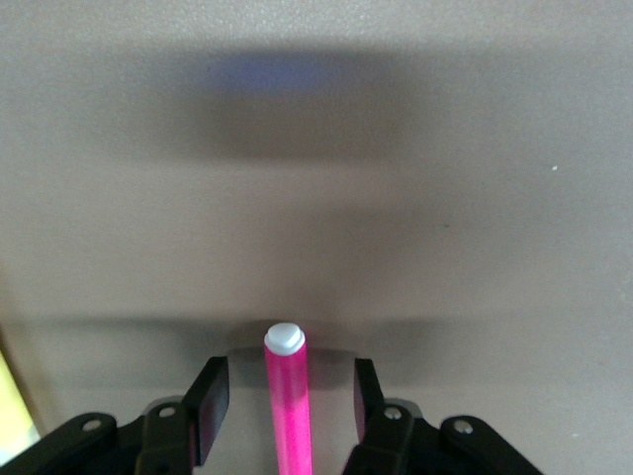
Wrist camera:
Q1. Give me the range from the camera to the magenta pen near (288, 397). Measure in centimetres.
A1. Roughly 15 centimetres.

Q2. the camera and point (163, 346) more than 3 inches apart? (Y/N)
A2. Y.

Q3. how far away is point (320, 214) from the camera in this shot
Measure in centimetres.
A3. Roughly 13 centimetres.

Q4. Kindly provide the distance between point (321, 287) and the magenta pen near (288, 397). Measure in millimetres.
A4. Roughly 46 millimetres.

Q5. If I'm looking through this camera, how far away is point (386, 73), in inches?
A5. Roughly 4 inches.

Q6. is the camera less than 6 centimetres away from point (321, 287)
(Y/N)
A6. N.

